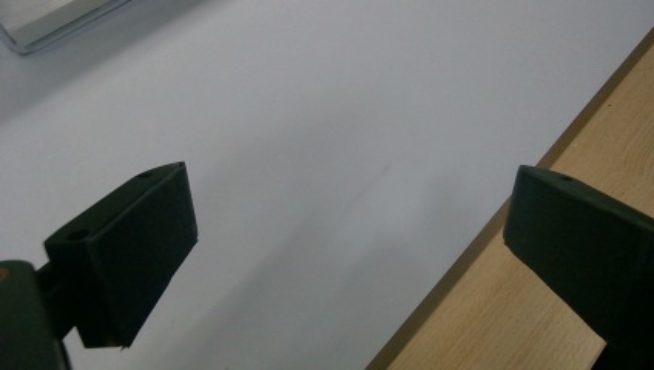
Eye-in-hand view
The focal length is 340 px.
- Where along the depth axis is point (568, 116), counting from the camera?
A) 93 millimetres
B) 153 millimetres
C) 254 millimetres
D) 421 millimetres
- B
- What's the camera's distance to point (176, 312)?
A) 122 millimetres
B) 60 millimetres
- A
- Can you estimate how far point (633, 142) is from point (290, 102)?
A) 283 millimetres
B) 470 millimetres
C) 170 millimetres
- C
